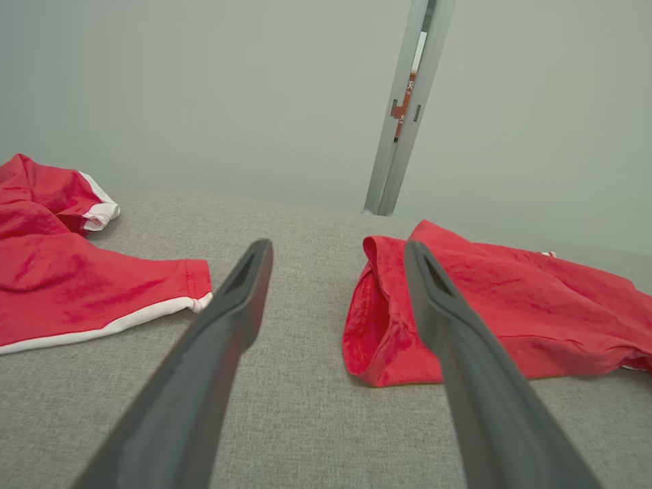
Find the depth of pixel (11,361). 21.0 cm
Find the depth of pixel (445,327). 7.6 cm
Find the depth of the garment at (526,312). 28.3 cm
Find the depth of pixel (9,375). 20.3 cm
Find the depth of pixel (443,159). 76.1 cm
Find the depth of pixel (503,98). 69.3 cm
